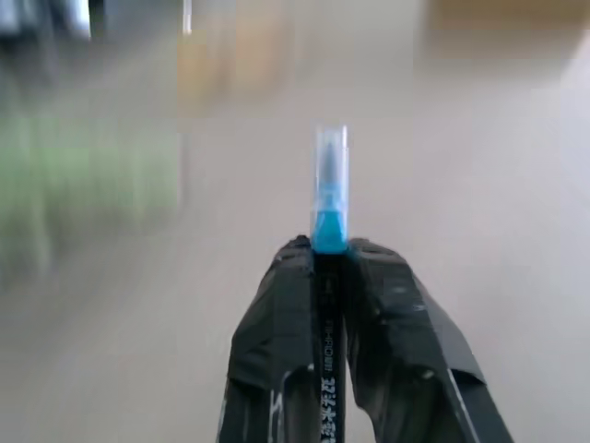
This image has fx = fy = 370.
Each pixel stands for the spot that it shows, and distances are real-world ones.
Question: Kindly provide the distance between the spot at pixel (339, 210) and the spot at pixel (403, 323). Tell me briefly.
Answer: The distance is about 38 millimetres.

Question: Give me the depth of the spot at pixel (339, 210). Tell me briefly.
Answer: 93 millimetres, roughly.

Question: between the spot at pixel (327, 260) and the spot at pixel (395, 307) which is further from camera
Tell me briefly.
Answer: Probably the spot at pixel (327, 260).

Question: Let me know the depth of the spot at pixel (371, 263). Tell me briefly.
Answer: I'd estimate 77 millimetres.

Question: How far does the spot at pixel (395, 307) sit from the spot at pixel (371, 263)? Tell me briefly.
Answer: Estimated: 15 millimetres.

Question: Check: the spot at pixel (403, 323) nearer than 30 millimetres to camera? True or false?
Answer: false

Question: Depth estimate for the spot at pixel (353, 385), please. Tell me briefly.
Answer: That's 76 millimetres.

